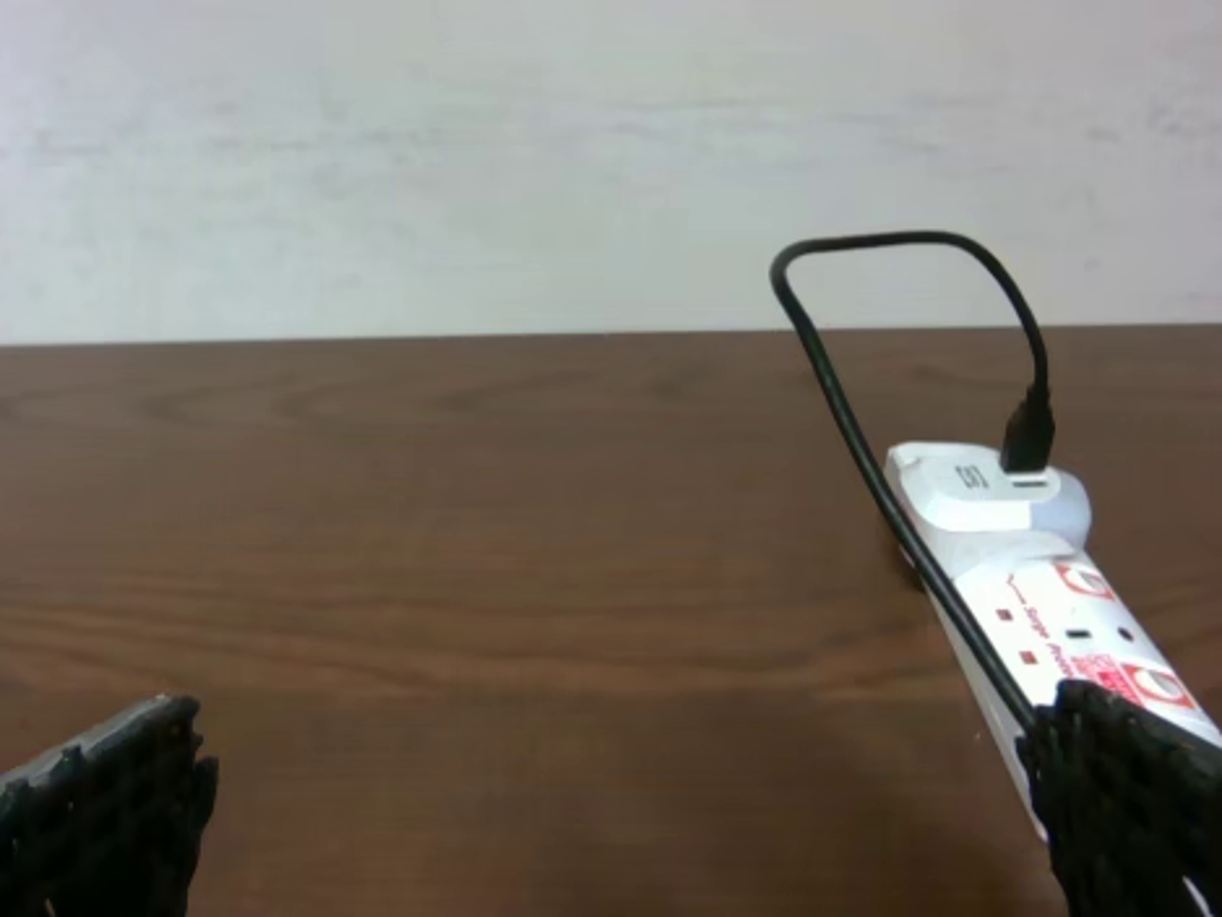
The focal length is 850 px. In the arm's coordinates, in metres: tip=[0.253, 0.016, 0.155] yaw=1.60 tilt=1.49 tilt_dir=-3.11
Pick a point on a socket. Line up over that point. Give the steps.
Socket: at (1048, 613)
Going straight down, the gripper lands: below the image
Gap right in the image ≈ 0.158 m
Gap up in the image ≈ 0.177 m
Image right, in the arm's axes = (cos(yaw), sin(yaw)) = (cos(1.60), sin(1.60)) = (-0.029, 1.000)
Image up, in the arm's axes = (-sin(yaw), cos(yaw)) = (-1.000, -0.029)
Move = gap right × image right + gap up × image up = 0.158 × (-0.029, 1.000) + 0.177 × (-1.000, -0.029) = (-0.182, 0.153) m
New position = tip + move = (0.253, 0.016) + (-0.182, 0.153) = (0.071, 0.169) m
Length of the move = √((-0.182)² + 0.153²) = 0.238 m
Lined up already (within 0.02 m)? 0.238 ≥ 0.02, so no
